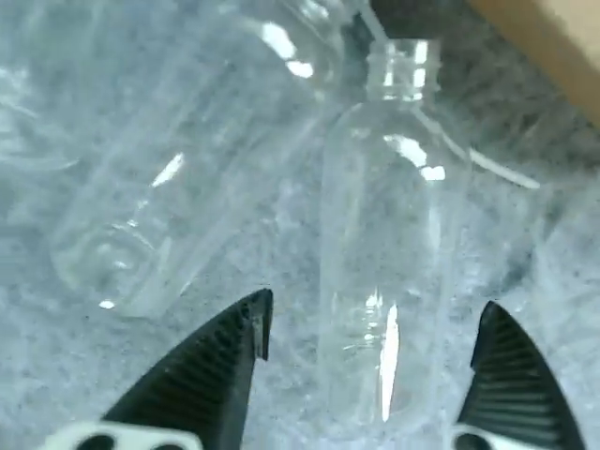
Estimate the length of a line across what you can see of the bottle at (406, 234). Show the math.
Physical size ~ 4.7 cm
Edge pixels: (322, 228), (456, 238)
Size in pixels = sqrt((456 - 322)**2 + (238 - 228)**2) = 134 px
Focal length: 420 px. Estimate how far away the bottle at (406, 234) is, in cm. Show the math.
Depth = focal length * physical size / size in pixels = 420 * 4.7 / 134 = 14.7 cm
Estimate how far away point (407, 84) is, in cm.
12.9
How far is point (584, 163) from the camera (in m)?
0.139
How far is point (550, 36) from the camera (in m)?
0.099
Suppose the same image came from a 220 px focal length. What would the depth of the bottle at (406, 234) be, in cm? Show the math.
Depth = focal length * physical size / size in pixels = 220 * 4.7 / 134 = 7.7 cm
